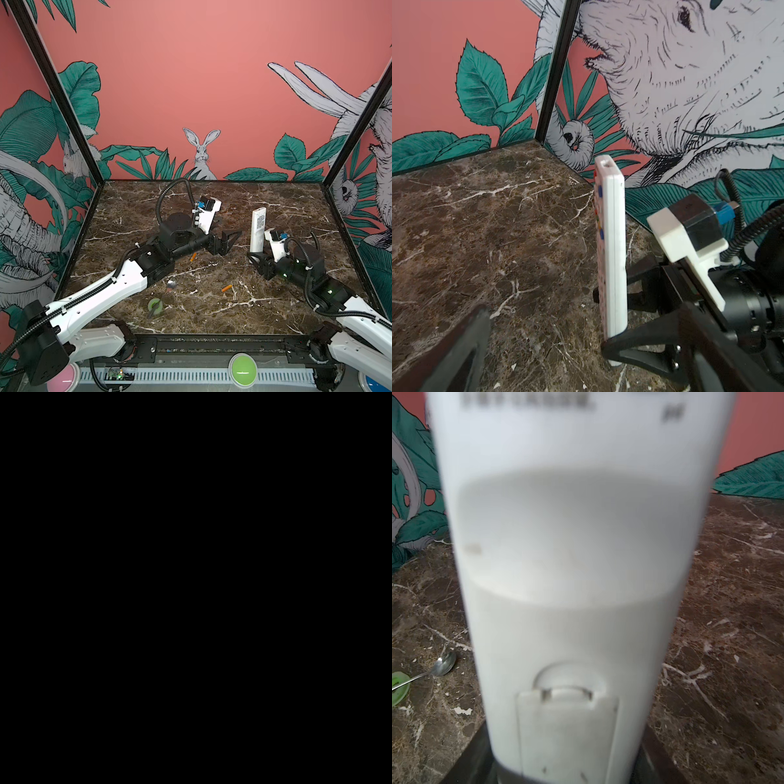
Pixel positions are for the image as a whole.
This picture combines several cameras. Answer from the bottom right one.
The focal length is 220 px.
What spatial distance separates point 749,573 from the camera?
36.0cm

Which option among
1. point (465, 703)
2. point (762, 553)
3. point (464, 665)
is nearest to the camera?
point (465, 703)

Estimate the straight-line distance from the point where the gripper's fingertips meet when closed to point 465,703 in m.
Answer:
0.28

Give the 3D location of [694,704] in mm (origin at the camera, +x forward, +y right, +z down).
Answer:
(261, 118, 124)

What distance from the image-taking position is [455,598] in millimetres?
436

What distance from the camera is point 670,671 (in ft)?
0.94

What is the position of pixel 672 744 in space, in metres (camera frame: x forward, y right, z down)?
(0.087, 0.032, 0.056)

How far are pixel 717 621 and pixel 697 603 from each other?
34 mm

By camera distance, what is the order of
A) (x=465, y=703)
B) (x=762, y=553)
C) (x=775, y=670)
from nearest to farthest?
(x=775, y=670), (x=465, y=703), (x=762, y=553)

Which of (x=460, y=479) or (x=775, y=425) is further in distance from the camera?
(x=775, y=425)

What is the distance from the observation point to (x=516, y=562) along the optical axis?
41 millimetres

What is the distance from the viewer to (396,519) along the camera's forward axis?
564 millimetres

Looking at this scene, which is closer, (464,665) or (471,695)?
(471,695)

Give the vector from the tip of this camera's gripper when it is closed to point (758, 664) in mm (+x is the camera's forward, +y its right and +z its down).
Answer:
(189, 209, 30)

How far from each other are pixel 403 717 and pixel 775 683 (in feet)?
1.61

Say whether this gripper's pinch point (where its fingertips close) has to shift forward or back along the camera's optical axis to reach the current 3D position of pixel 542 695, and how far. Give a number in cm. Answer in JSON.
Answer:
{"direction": "back", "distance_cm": 4.2}

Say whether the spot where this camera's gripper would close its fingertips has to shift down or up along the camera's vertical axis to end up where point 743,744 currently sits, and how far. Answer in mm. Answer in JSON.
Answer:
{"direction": "down", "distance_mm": 93}

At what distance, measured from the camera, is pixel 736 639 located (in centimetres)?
30.1

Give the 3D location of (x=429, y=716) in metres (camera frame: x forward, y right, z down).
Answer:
(0.289, -0.233, 0.177)

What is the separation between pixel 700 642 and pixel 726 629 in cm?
3.8

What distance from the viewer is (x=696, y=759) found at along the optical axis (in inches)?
2.90

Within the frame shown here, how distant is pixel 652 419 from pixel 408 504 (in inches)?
30.77

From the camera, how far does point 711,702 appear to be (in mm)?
261

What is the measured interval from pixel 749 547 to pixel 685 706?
0.27 meters

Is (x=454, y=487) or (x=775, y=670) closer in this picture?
(x=454, y=487)

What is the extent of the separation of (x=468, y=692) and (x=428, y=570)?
0.36m

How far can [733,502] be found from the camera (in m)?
0.47
